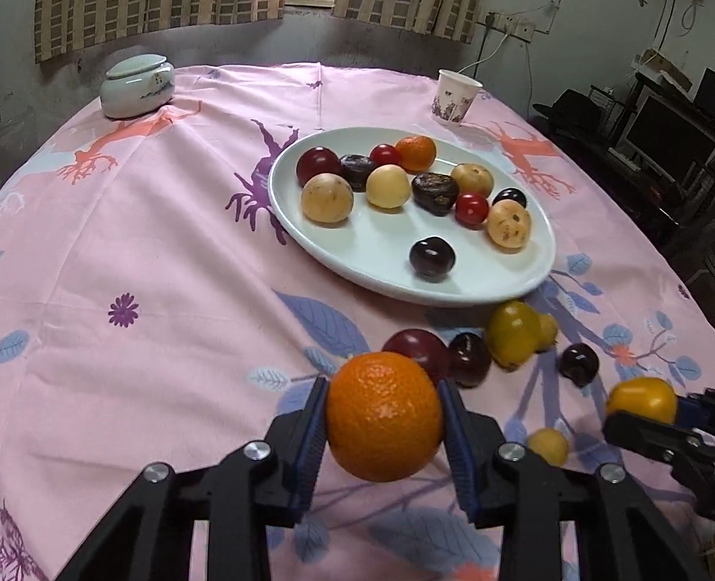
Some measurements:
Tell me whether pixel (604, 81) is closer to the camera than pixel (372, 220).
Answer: No
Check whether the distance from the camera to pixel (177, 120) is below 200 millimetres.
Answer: No
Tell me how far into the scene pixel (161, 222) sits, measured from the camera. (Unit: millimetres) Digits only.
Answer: 256
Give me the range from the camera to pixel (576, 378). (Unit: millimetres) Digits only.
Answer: 204
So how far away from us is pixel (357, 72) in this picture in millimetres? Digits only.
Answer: 618
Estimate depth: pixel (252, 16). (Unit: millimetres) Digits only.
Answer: 747
